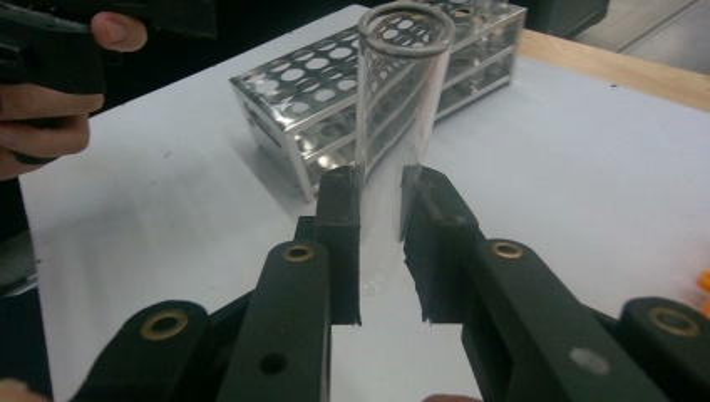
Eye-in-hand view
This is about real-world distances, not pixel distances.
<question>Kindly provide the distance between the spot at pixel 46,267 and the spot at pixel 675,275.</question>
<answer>approximately 44.0 cm</answer>
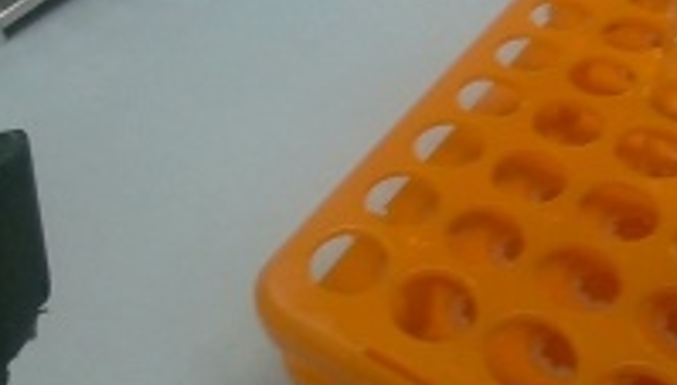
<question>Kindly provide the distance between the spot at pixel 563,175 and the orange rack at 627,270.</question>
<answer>approximately 3.1 cm</answer>
